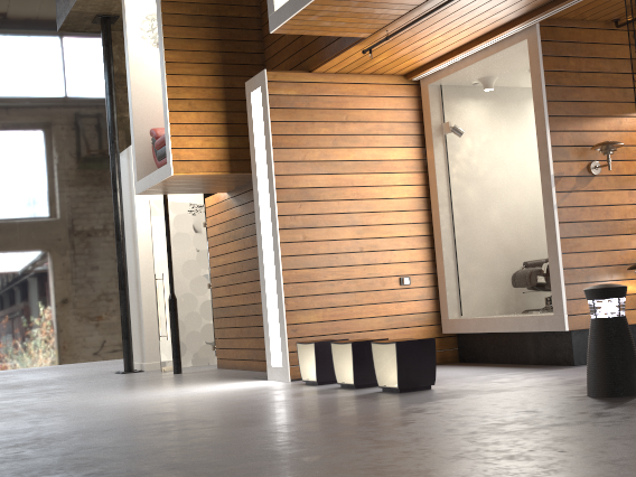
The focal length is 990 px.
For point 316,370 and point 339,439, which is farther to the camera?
point 316,370

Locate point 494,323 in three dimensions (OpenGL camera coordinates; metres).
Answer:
(1.68, -0.81, -9.47)

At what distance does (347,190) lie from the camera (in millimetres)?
10070

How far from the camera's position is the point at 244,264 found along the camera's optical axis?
1199 cm

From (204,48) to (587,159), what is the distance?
4391mm

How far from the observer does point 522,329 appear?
906cm

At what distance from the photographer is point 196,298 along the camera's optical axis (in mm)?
13972

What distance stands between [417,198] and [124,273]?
5.28m

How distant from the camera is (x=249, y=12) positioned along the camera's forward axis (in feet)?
36.4

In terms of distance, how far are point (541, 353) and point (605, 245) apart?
1.16 meters

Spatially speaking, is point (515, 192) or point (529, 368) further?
point (515, 192)

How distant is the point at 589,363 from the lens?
20.4ft

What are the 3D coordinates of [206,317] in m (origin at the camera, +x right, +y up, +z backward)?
(-1.59, -1.13, -14.14)

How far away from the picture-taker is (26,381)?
13.9 meters

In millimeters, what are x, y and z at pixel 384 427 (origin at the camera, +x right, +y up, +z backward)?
(371, -1049, -5510)

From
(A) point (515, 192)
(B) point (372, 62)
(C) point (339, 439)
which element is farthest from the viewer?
(A) point (515, 192)

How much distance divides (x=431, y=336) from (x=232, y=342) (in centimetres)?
318

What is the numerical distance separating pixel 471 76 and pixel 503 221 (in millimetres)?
1586

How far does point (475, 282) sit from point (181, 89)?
375cm

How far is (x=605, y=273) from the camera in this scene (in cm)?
874

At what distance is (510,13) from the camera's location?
851 cm

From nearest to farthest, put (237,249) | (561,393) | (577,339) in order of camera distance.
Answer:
1. (561,393)
2. (577,339)
3. (237,249)
